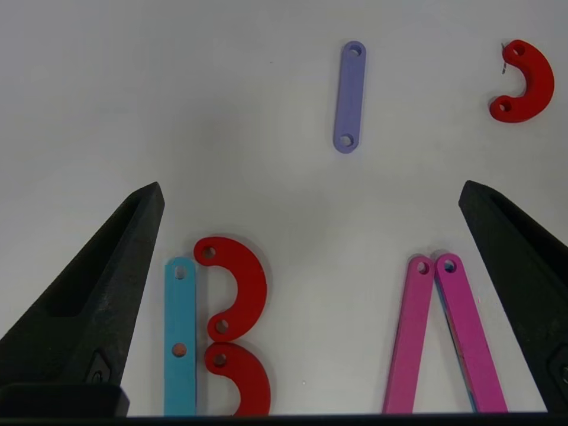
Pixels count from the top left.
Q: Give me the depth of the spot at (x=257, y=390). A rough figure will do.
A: 25 centimeters
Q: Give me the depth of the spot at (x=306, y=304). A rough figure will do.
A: 27 centimeters
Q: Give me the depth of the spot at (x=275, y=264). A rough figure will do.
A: 27 centimeters
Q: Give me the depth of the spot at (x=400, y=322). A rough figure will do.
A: 27 centimeters
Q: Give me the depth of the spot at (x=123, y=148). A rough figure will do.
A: 28 centimeters
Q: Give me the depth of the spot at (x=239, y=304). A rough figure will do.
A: 26 centimeters
